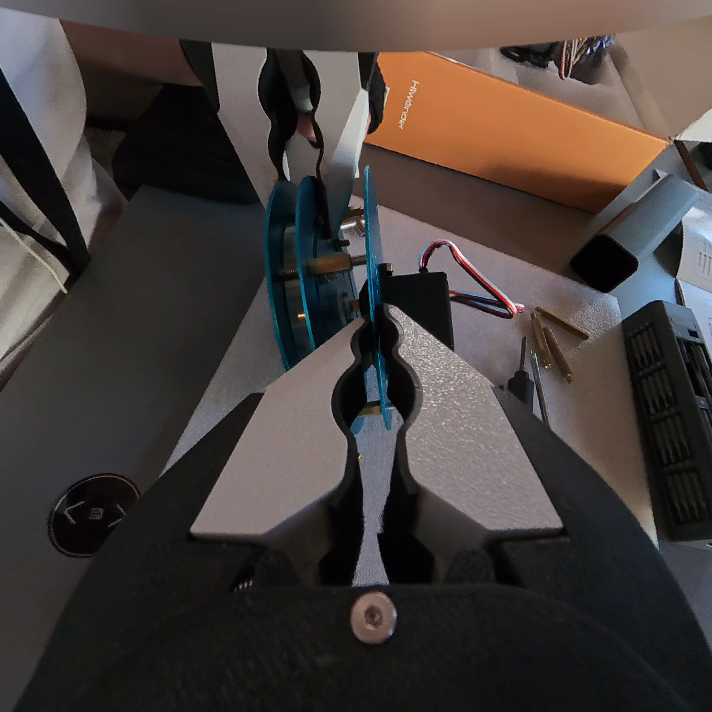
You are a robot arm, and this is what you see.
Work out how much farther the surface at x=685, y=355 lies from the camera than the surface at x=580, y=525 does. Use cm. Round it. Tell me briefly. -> 20 centimeters behind.
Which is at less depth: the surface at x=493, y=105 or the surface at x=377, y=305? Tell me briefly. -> That would be the surface at x=377, y=305.
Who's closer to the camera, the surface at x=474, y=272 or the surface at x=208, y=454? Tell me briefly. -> That would be the surface at x=208, y=454.
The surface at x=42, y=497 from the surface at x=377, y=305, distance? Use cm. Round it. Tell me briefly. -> Estimated: 17 centimeters.
